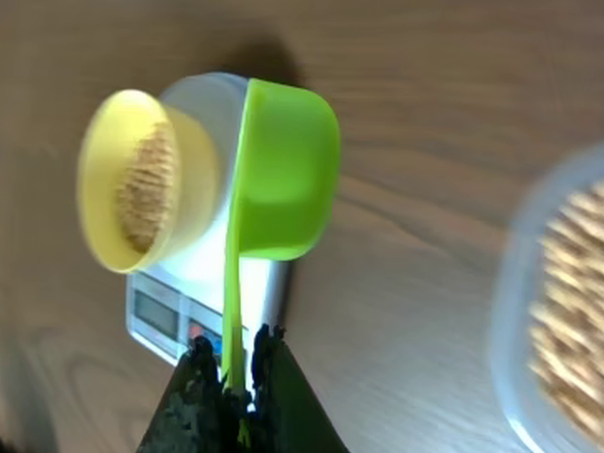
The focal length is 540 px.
farther item, the spot at (332, 170) vs the spot at (211, 42)	The spot at (211, 42).
camera-nearest of the spot at (412, 188) and the spot at (110, 389)	The spot at (412, 188).
straight-line distance the spot at (203, 183) to the spot at (281, 279)	81mm.
viewer distance to the spot at (203, 183)	321mm.
